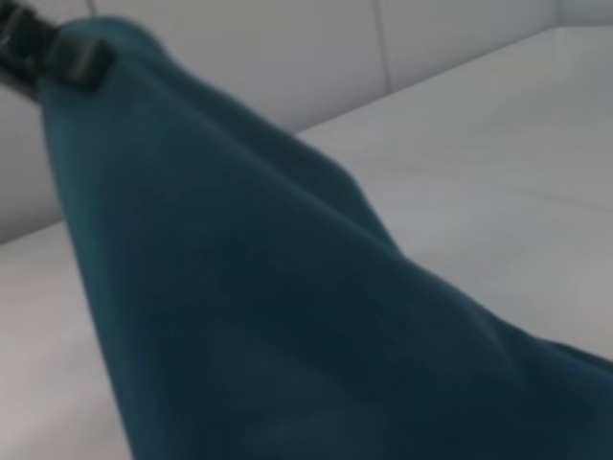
I'd like the distance from the camera to point <571, 173>.
(A) 49cm
(B) 30cm
A
I'd like the distance from the camera to point <577, 357>.
(A) 29cm
(B) 46cm
A
I'd like the distance from the camera to point <63, 18>.
(A) 141cm
(B) 31cm
(C) 14cm
(D) 66cm
D
I'd like the distance from the camera to point <363, 138>.
(A) 71cm
(B) 127cm
A
I'd like the distance from the camera to point <60, 225>.
(A) 66cm
(B) 30cm
(C) 141cm
(D) 14cm
A
I'd like the distance from the camera to point <490, 207>.
(A) 101cm
(B) 21cm
(C) 46cm
(D) 222cm
C
What's the 3D distance point <63, 18> to point <429, 17>?
(A) 54cm
(B) 26cm
(C) 223cm
(D) 109cm
A
